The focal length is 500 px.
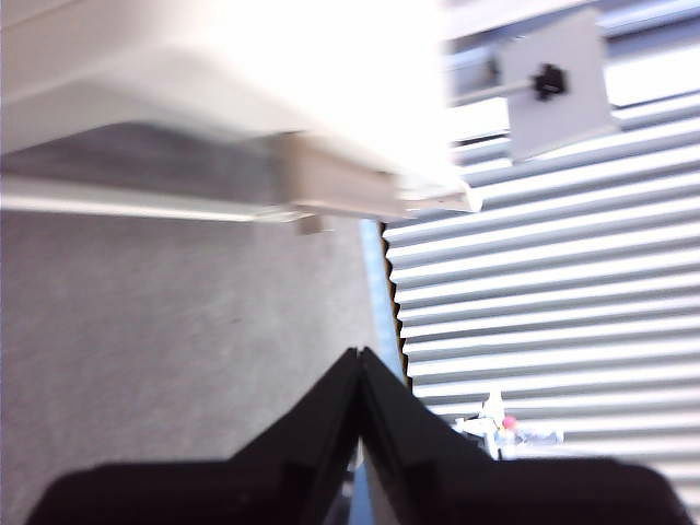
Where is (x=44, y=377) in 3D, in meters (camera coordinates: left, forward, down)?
(0.173, 0.274, 0.063)

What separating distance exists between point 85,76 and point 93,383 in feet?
0.801

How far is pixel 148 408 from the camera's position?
1.117 feet

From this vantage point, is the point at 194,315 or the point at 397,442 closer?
the point at 397,442

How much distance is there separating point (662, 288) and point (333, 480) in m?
2.815

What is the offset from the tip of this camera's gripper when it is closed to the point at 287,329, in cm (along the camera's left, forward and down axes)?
(7.7, 40.6, 4.1)

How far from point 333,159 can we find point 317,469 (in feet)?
0.493

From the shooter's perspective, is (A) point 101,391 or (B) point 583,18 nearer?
(A) point 101,391

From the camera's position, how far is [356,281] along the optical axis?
0.740m

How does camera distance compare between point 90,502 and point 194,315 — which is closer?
point 90,502

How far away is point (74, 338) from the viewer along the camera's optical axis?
0.294 m

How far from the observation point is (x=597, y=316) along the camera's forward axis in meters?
2.609

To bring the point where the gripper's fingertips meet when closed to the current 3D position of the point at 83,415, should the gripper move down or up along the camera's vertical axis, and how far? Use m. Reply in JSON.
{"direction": "down", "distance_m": 0.060}

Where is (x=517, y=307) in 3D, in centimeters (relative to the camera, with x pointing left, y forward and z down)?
(-89.4, 279.2, 25.1)

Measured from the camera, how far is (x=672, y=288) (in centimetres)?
245.1

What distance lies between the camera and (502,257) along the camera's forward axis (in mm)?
2801

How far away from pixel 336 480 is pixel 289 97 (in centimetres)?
10.5

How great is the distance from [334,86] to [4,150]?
0.109 m

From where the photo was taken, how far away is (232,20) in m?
0.110

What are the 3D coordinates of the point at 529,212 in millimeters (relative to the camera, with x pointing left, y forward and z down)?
(-936, 2718, -276)

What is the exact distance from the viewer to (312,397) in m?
0.101

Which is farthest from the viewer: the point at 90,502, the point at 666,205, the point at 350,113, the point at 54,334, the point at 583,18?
the point at 666,205

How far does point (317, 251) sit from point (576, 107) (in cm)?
68.4

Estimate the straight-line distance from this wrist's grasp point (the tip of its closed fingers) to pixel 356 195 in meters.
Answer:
0.122

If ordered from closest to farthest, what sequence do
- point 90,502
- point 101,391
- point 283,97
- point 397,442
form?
point 90,502 → point 397,442 → point 283,97 → point 101,391

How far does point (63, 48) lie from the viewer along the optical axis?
0.341 ft

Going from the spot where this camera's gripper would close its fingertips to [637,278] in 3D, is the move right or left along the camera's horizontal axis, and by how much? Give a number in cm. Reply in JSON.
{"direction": "right", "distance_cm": 140.0}
